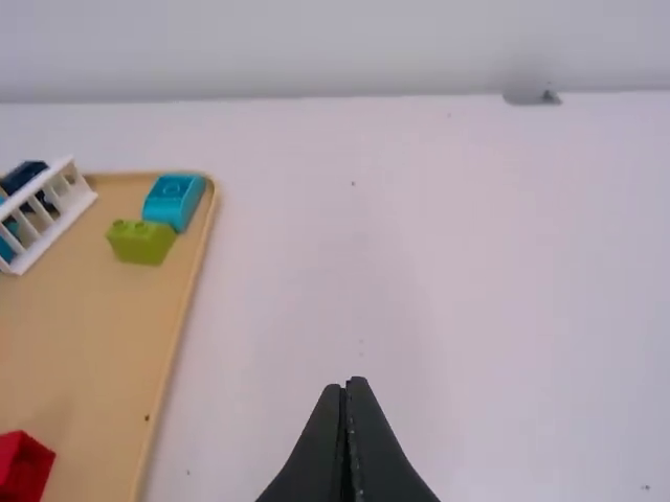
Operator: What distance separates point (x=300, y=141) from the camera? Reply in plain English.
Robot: Around 0.428m.
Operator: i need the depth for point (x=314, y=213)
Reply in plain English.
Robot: The depth is 0.347m.
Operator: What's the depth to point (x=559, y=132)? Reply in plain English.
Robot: Depth: 0.439m.
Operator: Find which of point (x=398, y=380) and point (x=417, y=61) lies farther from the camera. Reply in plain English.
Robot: I'd go with point (x=417, y=61).
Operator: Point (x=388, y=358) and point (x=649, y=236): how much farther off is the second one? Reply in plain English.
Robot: About 0.073m.
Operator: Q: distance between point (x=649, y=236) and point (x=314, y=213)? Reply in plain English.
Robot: Looks like 0.272m.
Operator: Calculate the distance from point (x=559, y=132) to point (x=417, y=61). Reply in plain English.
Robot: Just about 0.189m.
